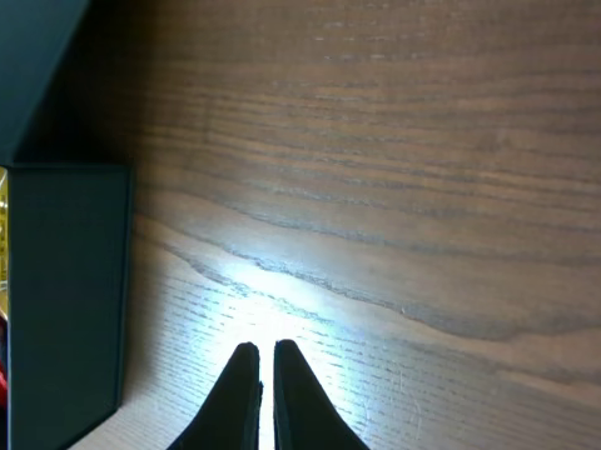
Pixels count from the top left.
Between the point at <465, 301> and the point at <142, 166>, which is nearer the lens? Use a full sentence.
Comparing the point at <142, 166> with the point at <465, 301>, the nearer to the camera is the point at <465, 301>.
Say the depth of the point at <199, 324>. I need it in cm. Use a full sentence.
From where the picture was taken, the point at <199, 324> is about 24.7cm away.
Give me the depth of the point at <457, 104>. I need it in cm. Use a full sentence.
The z-distance from the camera to the point at <457, 104> is 18.1cm.
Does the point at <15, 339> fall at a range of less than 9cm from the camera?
no
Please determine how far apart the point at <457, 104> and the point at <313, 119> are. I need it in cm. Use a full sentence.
As the crow flies, the point at <457, 104> to the point at <313, 119> is 6.5cm.
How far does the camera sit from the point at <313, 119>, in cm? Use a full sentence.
The image puts the point at <313, 119> at a depth of 20.4cm.
